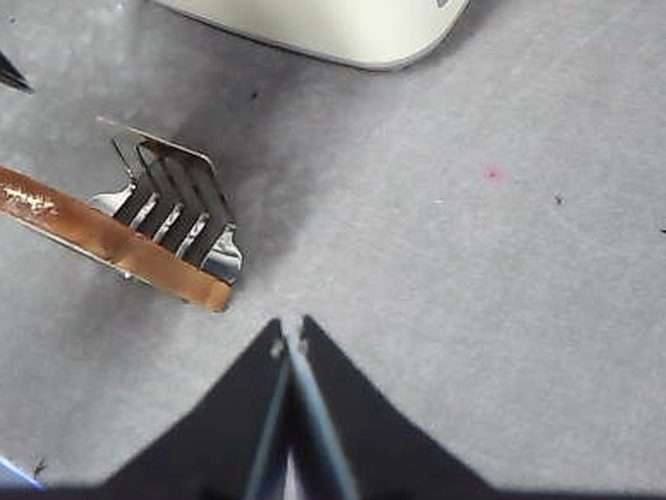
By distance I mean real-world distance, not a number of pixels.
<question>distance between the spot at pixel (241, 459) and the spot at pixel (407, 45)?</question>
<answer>Close to 14.9 inches.</answer>
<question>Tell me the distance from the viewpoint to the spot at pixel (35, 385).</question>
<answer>Looks like 17.4 inches.</answer>
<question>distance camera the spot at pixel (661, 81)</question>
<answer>16.9 inches from the camera.</answer>
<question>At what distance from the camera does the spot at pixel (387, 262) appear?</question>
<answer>Roughly 16.7 inches.</answer>
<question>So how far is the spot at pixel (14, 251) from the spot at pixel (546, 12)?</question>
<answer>Straight line: 14.1 inches.</answer>
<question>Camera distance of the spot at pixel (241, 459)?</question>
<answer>3.4 inches from the camera.</answer>
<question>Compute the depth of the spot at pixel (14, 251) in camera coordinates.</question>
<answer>That's 18.9 inches.</answer>
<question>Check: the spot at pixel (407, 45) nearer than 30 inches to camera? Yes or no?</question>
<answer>yes</answer>
